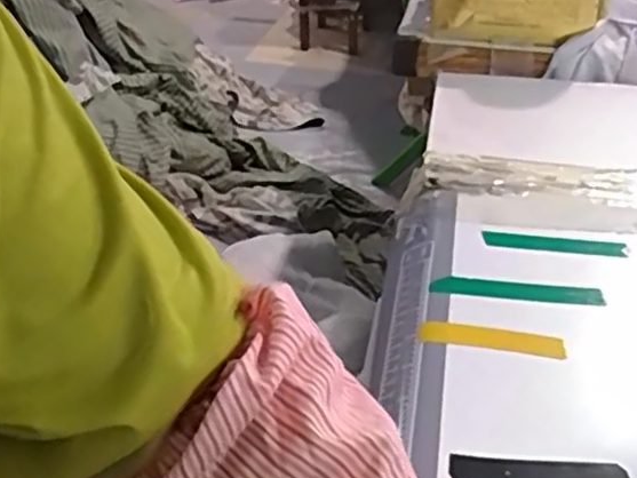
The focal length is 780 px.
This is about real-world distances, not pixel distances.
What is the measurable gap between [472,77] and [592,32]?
13.9 centimetres

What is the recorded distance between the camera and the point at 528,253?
54.0 centimetres

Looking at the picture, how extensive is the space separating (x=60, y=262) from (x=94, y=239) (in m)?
0.013

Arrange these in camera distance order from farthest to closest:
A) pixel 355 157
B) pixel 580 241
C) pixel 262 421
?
pixel 355 157 > pixel 580 241 > pixel 262 421

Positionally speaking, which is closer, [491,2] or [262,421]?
[262,421]

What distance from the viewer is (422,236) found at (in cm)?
56.2

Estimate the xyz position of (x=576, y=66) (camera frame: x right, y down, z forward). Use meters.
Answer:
(0.285, -0.190, 0.830)

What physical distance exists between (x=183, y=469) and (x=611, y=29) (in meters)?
0.734

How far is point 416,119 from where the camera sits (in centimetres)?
133.2

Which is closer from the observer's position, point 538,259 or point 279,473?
point 279,473

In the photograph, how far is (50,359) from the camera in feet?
0.813

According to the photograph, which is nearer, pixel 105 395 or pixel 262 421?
pixel 105 395

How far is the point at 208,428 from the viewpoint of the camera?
10.27 inches

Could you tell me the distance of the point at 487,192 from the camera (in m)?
0.598

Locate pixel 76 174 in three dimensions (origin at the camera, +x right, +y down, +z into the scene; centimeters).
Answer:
(-7.5, -2.1, 25.4)

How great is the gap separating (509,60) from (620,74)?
0.395 feet

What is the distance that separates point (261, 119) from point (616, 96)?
1.882 metres

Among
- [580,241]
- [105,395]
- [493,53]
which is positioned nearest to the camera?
[105,395]

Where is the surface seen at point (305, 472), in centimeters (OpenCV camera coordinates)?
(-0.3, 7.8, 26.9)

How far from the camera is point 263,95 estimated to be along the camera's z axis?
8.715ft

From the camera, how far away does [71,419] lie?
25.4 cm

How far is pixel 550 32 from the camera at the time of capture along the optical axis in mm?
836

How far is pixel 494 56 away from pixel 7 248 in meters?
0.698
